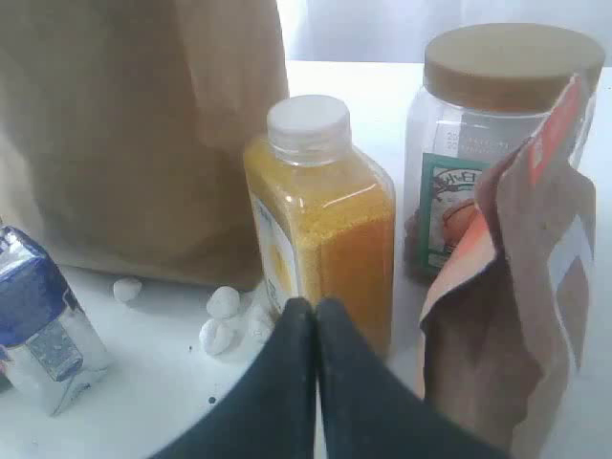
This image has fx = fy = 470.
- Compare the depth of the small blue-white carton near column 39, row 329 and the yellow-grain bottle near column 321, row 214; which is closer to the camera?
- the yellow-grain bottle
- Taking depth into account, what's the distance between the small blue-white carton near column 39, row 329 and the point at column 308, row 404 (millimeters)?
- 220 mm
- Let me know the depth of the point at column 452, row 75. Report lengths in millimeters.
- 251 mm
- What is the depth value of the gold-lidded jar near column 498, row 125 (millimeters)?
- 247 mm
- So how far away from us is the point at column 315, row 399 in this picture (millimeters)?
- 101 mm
